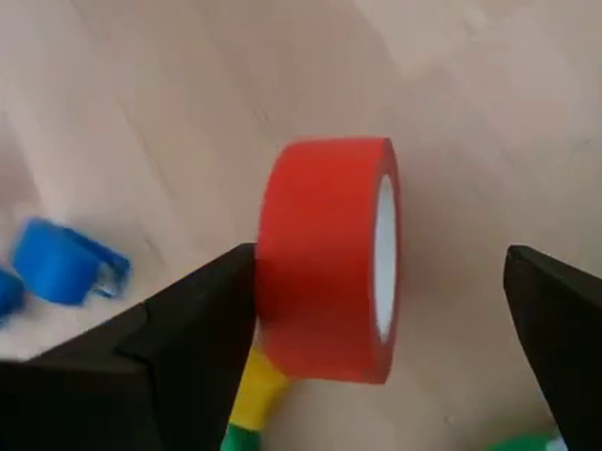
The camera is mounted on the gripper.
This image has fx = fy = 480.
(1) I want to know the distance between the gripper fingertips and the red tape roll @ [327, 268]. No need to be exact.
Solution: About 2 centimetres.
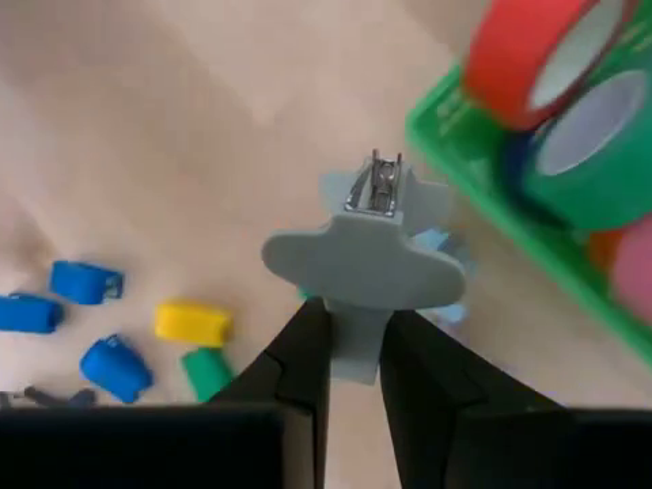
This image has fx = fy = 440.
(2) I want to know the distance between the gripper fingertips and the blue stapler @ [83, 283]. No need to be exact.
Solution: About 19 centimetres.
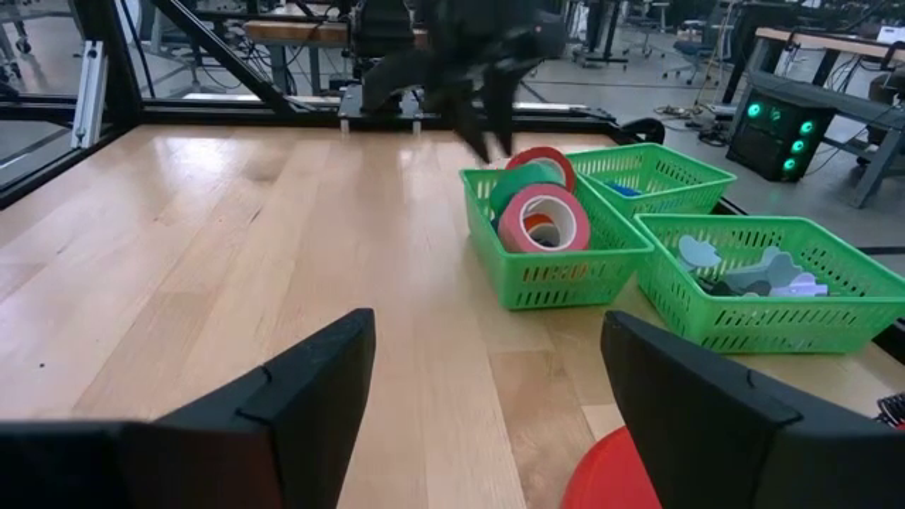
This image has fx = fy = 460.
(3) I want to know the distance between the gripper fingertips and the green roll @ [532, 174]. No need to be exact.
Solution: About 27 centimetres.
